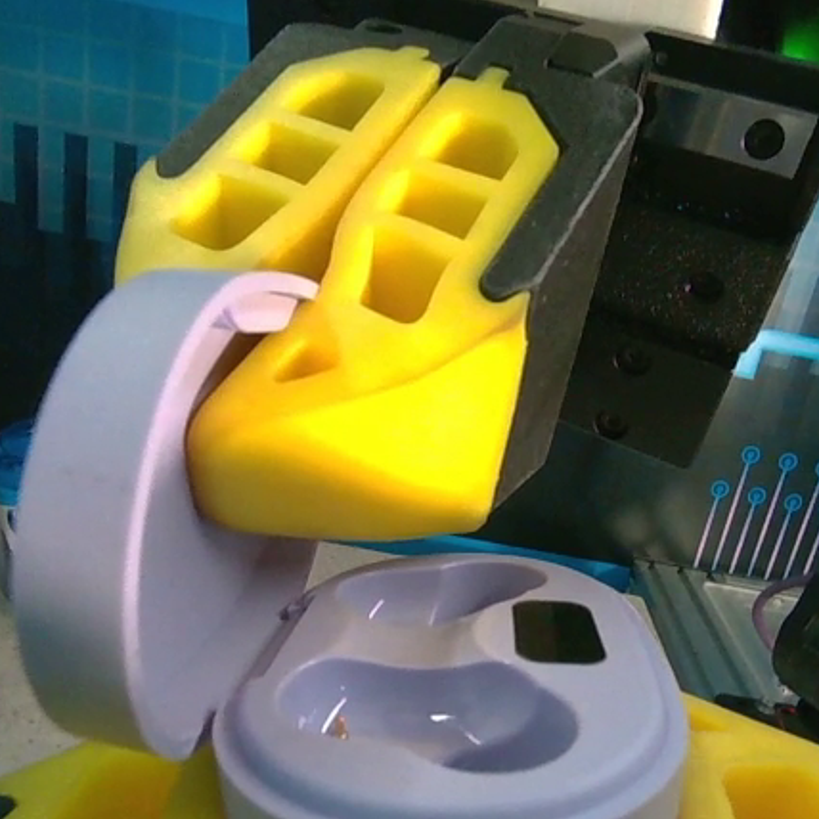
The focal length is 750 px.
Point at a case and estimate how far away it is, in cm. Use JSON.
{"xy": [448, 731], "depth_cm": 6.3}
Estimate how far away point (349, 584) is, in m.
0.080
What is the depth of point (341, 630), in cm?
7.1
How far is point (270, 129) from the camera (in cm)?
9.4
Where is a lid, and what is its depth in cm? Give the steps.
Position in the image: (150, 603)
Edges: (163, 754), (166, 272)
Span in pixels = √((166 − 163)² + (754 − 272)²) = 482 px
Actual span ≈ 4.1 cm
Depth = focal length × actual span / span in pixels = 750 × 4.1 / 482 = 6.4 cm
